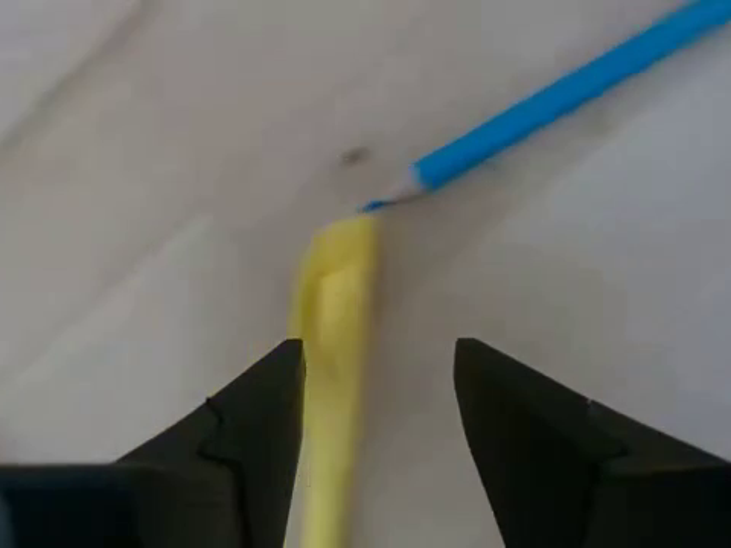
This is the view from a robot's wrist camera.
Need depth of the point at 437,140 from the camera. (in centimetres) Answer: Looks like 11.8 cm.
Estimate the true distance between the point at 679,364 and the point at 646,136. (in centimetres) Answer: Around 5.5 cm.
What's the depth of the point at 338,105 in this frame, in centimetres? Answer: That's 11.7 cm.
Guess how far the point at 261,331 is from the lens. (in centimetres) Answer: The camera is 12.6 cm from the point at 261,331.
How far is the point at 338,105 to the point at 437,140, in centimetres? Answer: ~2.5 cm
